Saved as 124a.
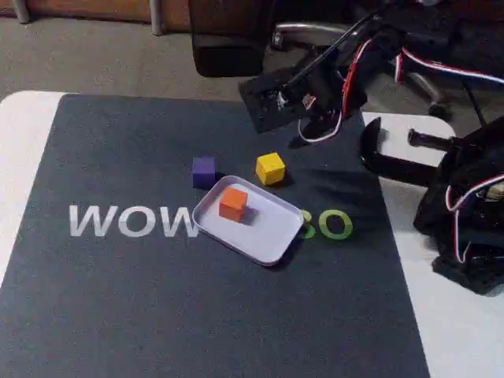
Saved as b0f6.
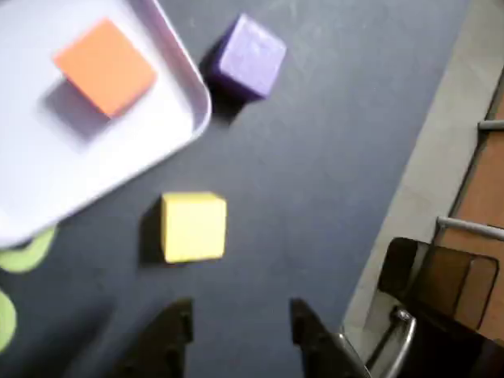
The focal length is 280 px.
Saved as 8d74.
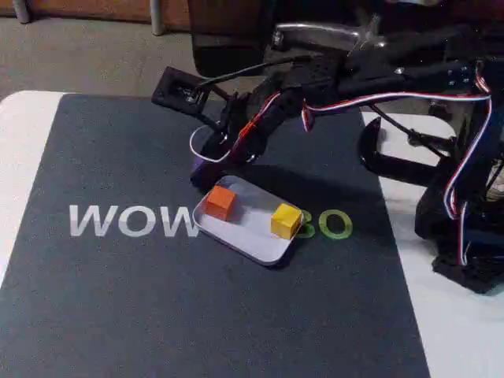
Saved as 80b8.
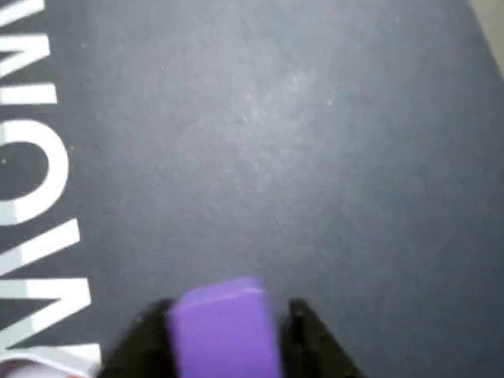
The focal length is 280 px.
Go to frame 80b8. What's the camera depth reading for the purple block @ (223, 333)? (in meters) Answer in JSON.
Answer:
{"value_m": 0.074}
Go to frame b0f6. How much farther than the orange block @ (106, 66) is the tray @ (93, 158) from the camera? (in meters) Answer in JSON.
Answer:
{"value_m": 0.025}
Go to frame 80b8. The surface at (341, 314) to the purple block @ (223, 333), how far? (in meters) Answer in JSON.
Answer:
{"value_m": 0.048}
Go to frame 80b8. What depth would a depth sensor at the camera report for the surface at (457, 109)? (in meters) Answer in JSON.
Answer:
{"value_m": 0.113}
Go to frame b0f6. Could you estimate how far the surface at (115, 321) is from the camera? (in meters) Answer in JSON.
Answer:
{"value_m": 0.129}
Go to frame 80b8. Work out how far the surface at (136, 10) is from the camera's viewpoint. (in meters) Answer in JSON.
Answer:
{"value_m": 0.105}
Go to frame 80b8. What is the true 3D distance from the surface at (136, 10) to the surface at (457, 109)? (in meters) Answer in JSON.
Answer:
{"value_m": 0.130}
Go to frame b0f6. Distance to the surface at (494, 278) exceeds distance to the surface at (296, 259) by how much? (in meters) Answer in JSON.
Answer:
{"value_m": 0.639}
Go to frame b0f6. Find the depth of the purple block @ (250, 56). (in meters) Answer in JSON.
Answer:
{"value_m": 0.110}
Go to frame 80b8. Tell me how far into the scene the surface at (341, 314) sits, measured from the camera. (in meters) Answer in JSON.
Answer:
{"value_m": 0.100}
